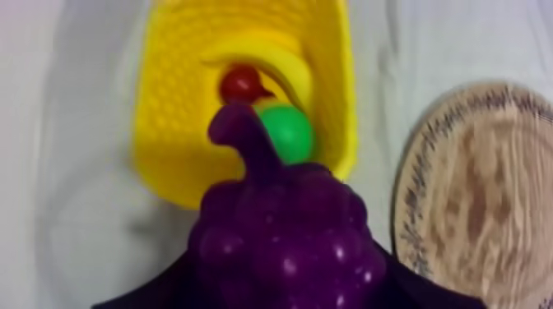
At what distance from the camera does the small red fruit at (242, 81) appear? Give it in cm. Format: JSON -> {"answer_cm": 35.5}
Could you estimate how far the green pear at (289, 131) is from the camera? Give it in cm. Format: JSON -> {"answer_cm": 32.3}
What distance is the banana at (276, 61) from the camera at? Give it in cm. Format: JSON -> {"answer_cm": 37.2}
Estimate the camera's range to the point at (397, 200). Give it in cm. Format: JSON -> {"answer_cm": 35.5}
what is distance of the point at (59, 231) to the camera
Give it in cm. Format: JSON -> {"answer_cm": 39.2}
Give the depth of the point at (185, 139) relative to the camera. Give it in cm. Format: JSON -> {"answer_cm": 33.5}
